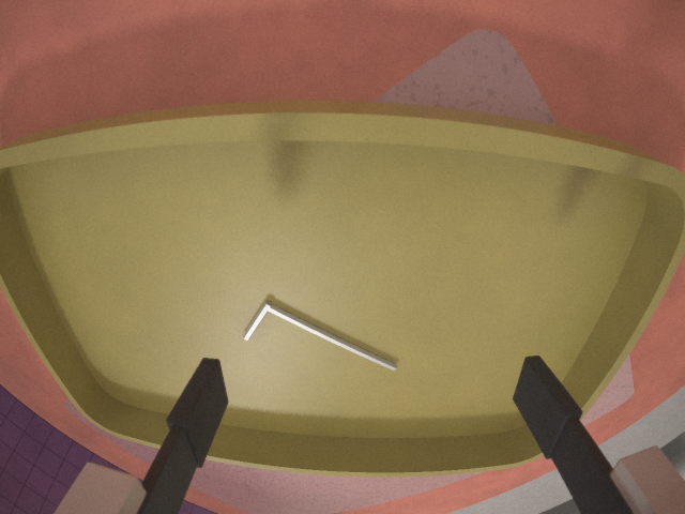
The gap between the jaw tips and the hex key at <314, 330> is about 5 cm.
The gap between the jaw tips and the surface at <668, 303> is about 19 cm.
The gap between the jaw tips and the tray at <340, 262> is about 5 cm.
The gap between the jaw tips and the surface at <48, 274> is about 18 cm.
The gap between the jaw tips and the surface at <594, 220> is about 11 cm.
